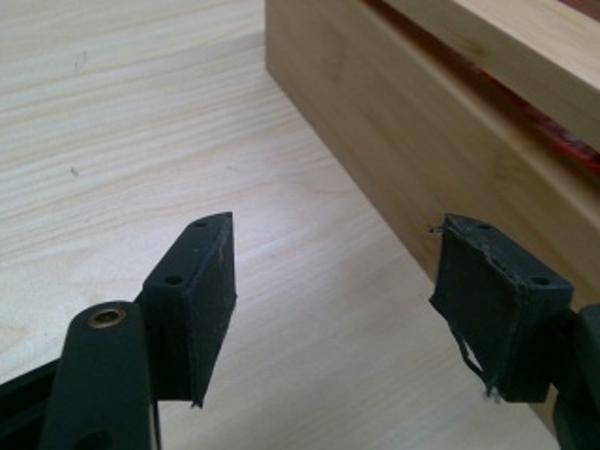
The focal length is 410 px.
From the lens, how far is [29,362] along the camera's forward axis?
13.9cm

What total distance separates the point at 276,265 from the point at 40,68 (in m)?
0.175

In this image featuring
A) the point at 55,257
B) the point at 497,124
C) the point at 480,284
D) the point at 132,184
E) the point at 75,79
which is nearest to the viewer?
the point at 480,284

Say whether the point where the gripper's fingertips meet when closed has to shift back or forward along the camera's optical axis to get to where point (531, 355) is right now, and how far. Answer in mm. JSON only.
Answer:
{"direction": "back", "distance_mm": 43}

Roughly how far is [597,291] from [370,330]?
0.247 ft

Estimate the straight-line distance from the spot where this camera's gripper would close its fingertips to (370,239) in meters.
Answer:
0.064

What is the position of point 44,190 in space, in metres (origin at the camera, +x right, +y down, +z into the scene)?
(-0.112, -0.015, 0.178)

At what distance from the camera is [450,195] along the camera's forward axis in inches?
5.31

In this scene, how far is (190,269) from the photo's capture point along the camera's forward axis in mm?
75

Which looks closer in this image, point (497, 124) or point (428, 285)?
point (497, 124)

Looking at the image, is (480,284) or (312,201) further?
(312,201)

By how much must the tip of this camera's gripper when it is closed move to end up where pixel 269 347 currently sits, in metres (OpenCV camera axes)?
(-0.022, 0.037, 0.034)

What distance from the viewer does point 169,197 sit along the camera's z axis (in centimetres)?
18.0

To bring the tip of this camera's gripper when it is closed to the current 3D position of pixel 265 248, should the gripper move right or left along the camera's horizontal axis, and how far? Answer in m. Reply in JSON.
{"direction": "left", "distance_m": 0.025}

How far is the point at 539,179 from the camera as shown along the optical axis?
0.338ft

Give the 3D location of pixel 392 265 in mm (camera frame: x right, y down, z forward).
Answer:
(38, 17, 168)

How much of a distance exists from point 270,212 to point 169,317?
11.1 cm

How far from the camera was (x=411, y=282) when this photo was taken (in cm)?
16.5

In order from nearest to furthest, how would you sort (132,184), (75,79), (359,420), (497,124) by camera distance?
1. (497,124)
2. (359,420)
3. (132,184)
4. (75,79)

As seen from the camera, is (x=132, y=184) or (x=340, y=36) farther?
(x=132, y=184)

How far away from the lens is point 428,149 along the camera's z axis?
136 mm

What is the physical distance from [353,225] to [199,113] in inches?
3.91

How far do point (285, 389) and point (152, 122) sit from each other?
0.142 metres

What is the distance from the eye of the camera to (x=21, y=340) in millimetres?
143

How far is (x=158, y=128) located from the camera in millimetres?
202

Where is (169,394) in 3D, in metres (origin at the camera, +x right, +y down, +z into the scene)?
(-0.023, 0.031, 0.073)

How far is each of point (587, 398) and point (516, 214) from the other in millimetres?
62
